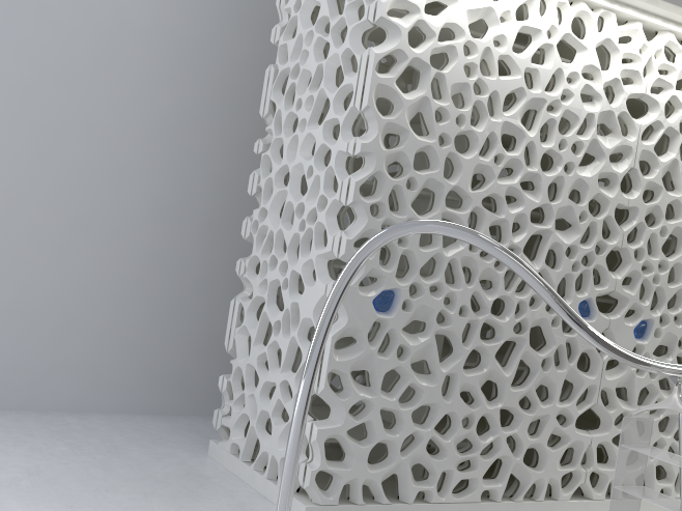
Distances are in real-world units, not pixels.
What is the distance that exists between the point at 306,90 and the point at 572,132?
1617mm

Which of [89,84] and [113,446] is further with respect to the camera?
[89,84]

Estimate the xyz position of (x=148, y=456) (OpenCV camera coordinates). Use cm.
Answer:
(-118, 124, 563)

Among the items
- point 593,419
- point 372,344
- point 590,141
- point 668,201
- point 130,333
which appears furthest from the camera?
point 593,419

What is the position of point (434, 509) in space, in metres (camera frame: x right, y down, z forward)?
(0.53, 1.44, 5.29)

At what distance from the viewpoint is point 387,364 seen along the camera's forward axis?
5011mm

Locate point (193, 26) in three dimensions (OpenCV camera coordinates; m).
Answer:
(-1.07, -1.67, 6.60)

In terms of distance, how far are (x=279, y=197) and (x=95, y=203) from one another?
159 centimetres

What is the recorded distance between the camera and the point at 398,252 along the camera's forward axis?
4974 mm

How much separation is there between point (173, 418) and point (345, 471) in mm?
2209

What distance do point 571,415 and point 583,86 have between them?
201cm

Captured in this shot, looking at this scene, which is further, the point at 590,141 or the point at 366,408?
the point at 590,141

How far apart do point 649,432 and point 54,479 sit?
303 centimetres

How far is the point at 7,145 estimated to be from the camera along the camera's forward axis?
601 cm

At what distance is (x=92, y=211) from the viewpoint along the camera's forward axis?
6.36 m

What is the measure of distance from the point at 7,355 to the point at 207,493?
197 centimetres

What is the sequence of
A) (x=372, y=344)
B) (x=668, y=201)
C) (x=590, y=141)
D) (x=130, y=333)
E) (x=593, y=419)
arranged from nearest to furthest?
(x=372, y=344), (x=590, y=141), (x=668, y=201), (x=130, y=333), (x=593, y=419)

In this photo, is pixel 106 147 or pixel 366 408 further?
pixel 106 147

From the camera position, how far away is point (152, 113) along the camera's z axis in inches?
256

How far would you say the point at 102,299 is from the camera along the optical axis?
6.46m

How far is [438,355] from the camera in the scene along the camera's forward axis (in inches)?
218

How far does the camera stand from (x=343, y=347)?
4.94 metres

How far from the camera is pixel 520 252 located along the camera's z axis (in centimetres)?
544
